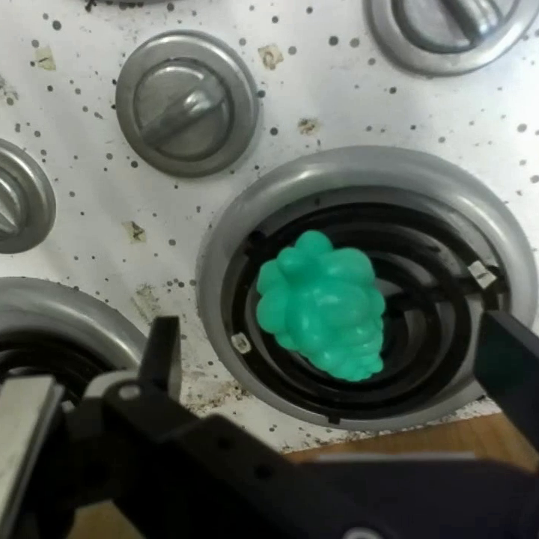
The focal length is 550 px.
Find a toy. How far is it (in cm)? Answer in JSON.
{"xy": [323, 306], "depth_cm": 16.7}
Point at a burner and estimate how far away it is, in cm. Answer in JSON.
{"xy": [367, 166], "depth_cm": 19.7}
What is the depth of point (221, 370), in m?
0.258
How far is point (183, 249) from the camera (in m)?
0.232
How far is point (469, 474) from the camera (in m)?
0.093
